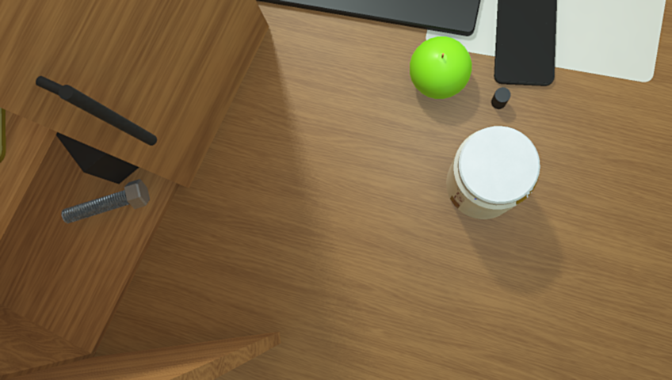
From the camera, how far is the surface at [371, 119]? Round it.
74 cm
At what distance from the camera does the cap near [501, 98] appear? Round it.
70 cm
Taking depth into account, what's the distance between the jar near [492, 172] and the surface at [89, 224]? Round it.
51 cm
